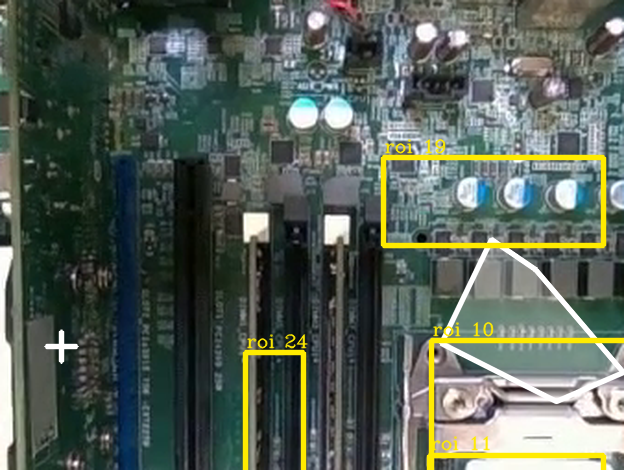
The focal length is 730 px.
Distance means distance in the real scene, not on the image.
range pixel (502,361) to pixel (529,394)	0.011 m
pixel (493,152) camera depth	0.205 m
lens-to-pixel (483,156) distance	0.205 m
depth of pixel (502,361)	0.202 m
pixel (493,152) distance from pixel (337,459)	0.095 m
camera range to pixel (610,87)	0.207 m
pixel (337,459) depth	0.197 m
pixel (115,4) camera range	0.196 m
